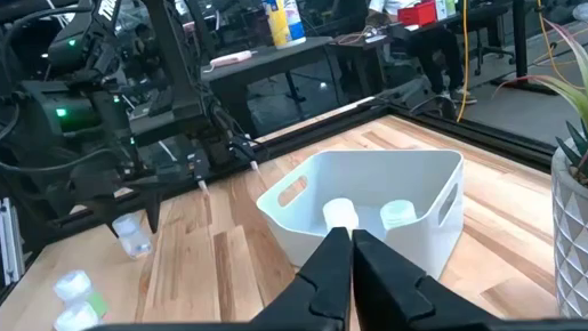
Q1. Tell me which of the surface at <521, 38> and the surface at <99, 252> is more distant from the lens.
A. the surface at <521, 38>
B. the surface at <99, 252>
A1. A. the surface at <521, 38>

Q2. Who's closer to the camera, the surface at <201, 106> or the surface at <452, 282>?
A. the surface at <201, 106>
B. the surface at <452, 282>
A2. B. the surface at <452, 282>

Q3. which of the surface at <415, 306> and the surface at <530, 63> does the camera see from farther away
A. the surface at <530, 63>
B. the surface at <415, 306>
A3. A. the surface at <530, 63>

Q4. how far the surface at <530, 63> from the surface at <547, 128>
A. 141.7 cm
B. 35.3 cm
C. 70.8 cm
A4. A. 141.7 cm

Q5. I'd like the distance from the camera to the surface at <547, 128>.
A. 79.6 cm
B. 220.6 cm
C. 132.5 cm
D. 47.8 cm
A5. B. 220.6 cm

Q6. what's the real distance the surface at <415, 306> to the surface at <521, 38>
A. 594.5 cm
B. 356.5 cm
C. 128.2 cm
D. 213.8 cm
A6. B. 356.5 cm

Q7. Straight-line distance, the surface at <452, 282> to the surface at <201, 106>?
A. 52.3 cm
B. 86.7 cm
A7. A. 52.3 cm

